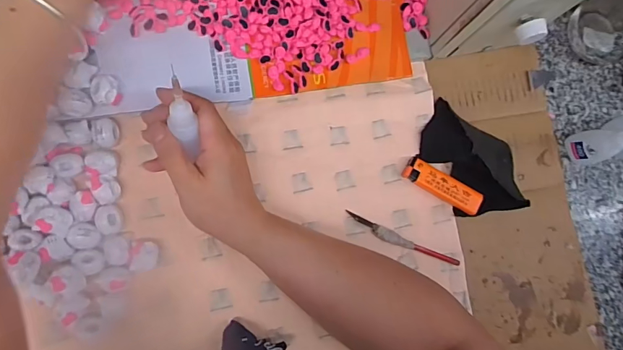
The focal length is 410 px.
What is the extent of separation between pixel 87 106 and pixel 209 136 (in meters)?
0.12

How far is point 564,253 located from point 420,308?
190 millimetres

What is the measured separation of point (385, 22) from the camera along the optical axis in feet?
1.33

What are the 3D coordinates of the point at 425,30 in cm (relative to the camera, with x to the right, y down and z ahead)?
(11.2, -14.2, 40.8)

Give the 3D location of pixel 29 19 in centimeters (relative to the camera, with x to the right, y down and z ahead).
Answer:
(-17.8, -9.8, 26.1)

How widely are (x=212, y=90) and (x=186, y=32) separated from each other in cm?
5.8

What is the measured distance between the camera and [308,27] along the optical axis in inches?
15.05

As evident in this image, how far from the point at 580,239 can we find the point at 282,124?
0.33 meters

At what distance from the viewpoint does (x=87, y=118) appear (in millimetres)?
346

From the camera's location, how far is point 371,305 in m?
0.33

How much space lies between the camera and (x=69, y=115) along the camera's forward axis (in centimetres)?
33.7

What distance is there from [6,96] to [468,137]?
0.37 meters

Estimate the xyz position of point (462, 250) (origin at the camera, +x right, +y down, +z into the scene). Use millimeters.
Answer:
(148, 74, 404)

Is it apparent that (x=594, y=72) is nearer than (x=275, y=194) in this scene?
No

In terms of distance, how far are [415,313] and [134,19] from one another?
345mm

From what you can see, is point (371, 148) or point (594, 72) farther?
point (594, 72)

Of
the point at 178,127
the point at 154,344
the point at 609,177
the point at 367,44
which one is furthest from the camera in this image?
the point at 609,177

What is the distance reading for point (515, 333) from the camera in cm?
40.0

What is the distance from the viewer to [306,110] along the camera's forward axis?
39.7 centimetres

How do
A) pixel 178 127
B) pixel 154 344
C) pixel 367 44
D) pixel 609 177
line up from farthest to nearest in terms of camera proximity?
pixel 609 177 > pixel 367 44 > pixel 154 344 > pixel 178 127

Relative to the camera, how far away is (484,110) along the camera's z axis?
428mm

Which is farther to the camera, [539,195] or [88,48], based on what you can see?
[539,195]

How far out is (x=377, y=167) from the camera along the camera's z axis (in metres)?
0.40
